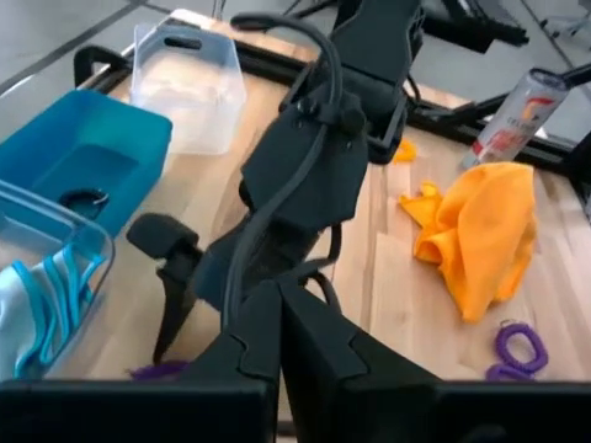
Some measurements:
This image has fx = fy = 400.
**If the gripper is at the image centre, which way, right or left, must it move in the image to get away from the cloth located at [478, 222]?**
left

**If the teal bin located at [70, 172] swapped spots with whatever lies at the centre of the frame, would the centre item head right or left?**
left

